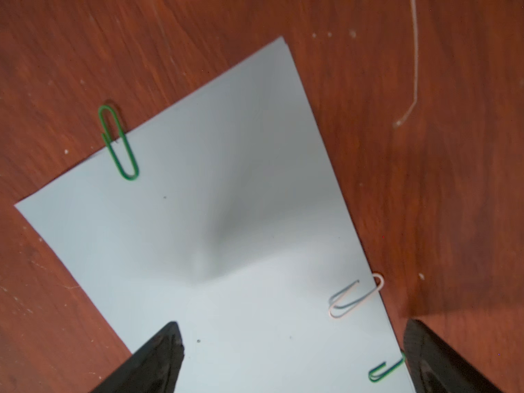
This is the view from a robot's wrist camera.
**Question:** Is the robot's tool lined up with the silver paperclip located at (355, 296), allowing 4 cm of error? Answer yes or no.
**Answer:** yes

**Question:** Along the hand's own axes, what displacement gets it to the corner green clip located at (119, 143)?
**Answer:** Measured from the fingertips in the gripper's own frame, the corner green clip located at (119, 143) lies 7 cm left, 7 cm up and 3 cm forward.

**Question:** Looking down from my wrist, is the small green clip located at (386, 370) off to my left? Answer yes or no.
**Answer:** no

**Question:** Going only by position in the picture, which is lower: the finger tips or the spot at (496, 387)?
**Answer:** The spot at (496, 387) is lower in the picture.

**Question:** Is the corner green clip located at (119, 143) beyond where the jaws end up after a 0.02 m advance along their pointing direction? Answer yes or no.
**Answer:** yes

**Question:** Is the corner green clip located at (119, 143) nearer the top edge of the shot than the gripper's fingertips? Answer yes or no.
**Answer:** Yes.

